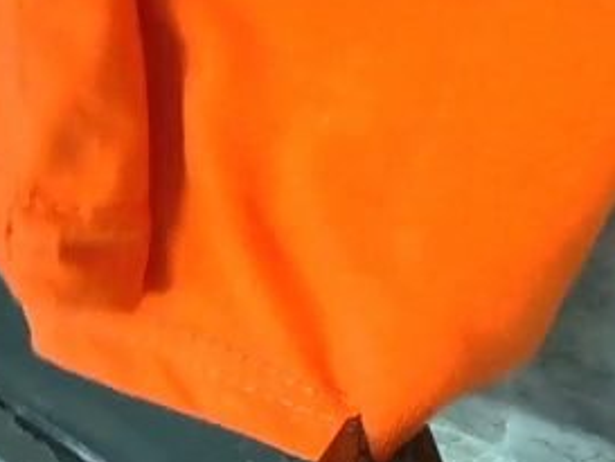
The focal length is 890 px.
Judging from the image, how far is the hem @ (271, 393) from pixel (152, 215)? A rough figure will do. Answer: 4 centimetres.
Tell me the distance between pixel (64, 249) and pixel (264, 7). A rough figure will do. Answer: 6 centimetres.
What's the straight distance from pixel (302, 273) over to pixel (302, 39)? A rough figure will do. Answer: 4 centimetres.
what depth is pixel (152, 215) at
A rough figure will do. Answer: 16 centimetres.
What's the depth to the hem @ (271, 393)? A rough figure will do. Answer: 16 centimetres.
